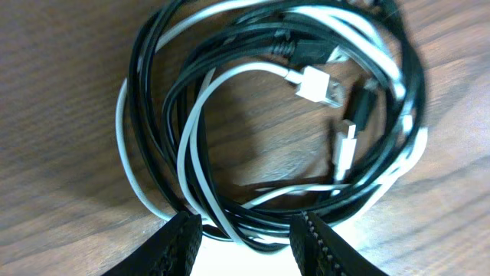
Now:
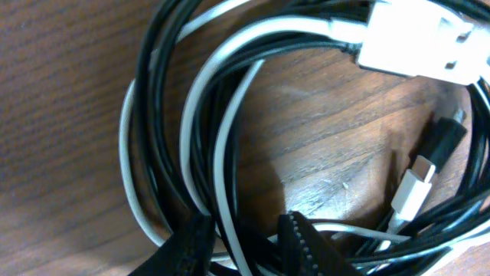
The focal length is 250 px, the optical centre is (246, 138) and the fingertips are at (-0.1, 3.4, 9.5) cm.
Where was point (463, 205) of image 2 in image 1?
[379, 149]
